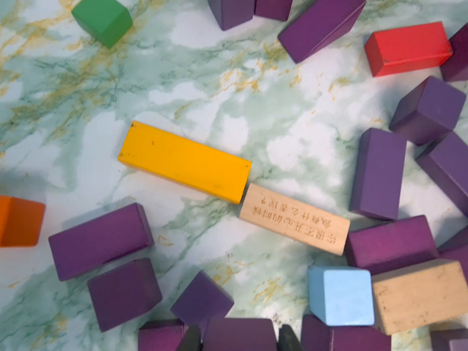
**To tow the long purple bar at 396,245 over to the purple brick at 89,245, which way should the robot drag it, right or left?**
Left

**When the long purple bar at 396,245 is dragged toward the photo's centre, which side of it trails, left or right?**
Right

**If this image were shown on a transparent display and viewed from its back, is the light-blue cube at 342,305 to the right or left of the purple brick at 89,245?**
Left

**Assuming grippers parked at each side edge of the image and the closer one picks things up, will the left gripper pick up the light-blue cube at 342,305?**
No

